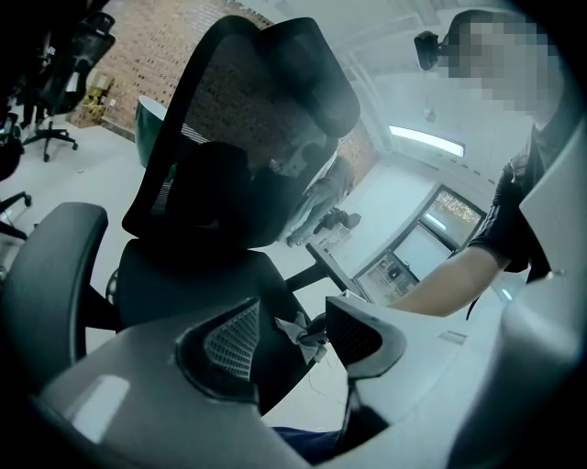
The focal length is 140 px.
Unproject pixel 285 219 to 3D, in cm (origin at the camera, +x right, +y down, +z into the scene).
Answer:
(-2.8, -4.8, 49.3)

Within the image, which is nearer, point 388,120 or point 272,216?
point 272,216

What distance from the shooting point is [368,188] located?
2621 mm

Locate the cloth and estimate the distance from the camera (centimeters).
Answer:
(300,331), 33.8 centimeters

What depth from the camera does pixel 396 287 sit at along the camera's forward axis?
6.754 feet

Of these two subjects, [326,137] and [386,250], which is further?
[386,250]

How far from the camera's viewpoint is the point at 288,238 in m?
2.136

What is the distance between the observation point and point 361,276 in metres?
2.563

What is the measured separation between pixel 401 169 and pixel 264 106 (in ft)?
10.121

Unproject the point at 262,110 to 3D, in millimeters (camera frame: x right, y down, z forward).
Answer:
(-71, -285, 256)

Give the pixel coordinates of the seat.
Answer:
(193, 274)

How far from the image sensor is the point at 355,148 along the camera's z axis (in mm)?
2311

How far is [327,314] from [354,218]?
2.685 meters

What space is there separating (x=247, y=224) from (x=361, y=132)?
290.9 centimetres

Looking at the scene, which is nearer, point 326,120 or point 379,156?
point 326,120

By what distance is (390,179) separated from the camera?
2.317 m

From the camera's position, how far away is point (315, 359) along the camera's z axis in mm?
307

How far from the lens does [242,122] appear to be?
250mm

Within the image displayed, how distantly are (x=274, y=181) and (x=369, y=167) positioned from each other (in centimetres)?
312.3
